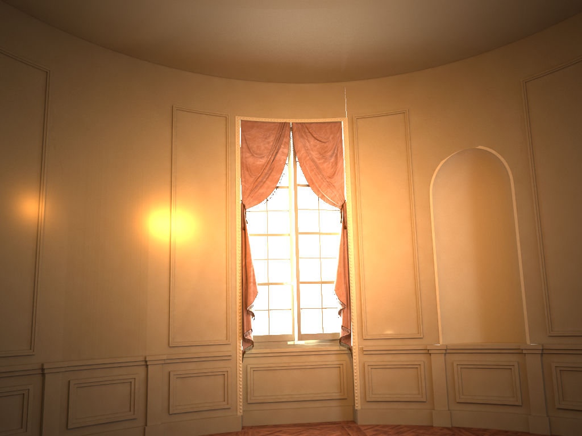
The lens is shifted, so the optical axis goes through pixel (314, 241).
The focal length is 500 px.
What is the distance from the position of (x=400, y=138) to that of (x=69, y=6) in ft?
12.6

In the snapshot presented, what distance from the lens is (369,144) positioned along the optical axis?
6.36 metres

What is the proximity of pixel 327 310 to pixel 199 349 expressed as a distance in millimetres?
1606

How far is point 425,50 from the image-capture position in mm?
5851

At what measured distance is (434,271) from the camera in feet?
19.4

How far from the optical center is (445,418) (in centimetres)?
557

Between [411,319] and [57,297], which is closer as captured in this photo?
[57,297]

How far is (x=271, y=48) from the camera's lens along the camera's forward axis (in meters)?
5.71

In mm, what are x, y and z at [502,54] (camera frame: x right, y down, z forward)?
(2170, -2150, 5804)

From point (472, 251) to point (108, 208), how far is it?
4.23 metres

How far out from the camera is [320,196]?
250 inches

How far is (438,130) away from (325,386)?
3402 millimetres

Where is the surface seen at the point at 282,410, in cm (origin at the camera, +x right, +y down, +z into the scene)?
(-38, 203, 602)

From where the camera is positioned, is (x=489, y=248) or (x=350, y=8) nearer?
(x=350, y=8)

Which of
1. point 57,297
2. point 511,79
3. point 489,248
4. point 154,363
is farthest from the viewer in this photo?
point 489,248

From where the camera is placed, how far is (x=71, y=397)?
482cm

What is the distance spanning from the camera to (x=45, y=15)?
4.98 m

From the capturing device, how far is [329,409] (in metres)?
6.08

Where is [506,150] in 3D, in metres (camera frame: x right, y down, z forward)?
(2.16, -1.02, 5.66)

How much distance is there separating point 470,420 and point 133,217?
4.30m

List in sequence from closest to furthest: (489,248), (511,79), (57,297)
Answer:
(57,297)
(511,79)
(489,248)

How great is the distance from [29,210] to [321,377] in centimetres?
368

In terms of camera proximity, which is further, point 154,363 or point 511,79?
point 511,79
